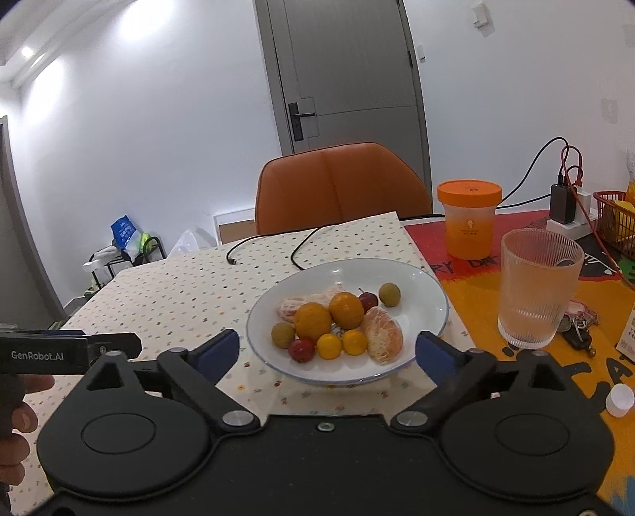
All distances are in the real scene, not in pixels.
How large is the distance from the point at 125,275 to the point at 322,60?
1545mm

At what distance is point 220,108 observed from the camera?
1555mm

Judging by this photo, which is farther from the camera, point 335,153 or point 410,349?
point 335,153

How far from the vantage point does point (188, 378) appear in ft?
0.230

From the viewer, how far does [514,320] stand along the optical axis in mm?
242

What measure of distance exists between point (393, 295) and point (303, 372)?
13.5 cm

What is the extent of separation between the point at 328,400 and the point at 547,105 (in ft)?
2.968

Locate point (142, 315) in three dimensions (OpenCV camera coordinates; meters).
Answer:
(-0.308, 0.090, 0.422)

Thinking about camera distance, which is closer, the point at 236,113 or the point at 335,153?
the point at 335,153

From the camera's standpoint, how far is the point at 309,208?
2.453ft

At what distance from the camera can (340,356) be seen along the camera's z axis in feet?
0.915

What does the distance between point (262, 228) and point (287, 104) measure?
4.045 feet

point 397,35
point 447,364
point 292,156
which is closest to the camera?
point 447,364

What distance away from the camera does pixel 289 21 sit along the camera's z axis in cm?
132.3

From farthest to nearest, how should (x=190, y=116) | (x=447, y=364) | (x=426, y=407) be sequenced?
1. (x=190, y=116)
2. (x=447, y=364)
3. (x=426, y=407)

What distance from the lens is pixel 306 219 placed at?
0.740 metres

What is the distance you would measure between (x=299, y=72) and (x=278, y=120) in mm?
322

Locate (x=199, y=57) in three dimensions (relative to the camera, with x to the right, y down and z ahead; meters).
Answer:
(-0.785, -1.268, 1.391)

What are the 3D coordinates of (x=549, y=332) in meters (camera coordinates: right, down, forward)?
(0.217, 0.068, 0.223)

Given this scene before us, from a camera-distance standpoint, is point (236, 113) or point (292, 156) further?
point (236, 113)

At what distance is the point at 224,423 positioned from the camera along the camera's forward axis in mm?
53

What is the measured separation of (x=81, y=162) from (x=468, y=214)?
2494mm

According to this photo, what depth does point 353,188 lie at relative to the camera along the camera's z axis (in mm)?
792
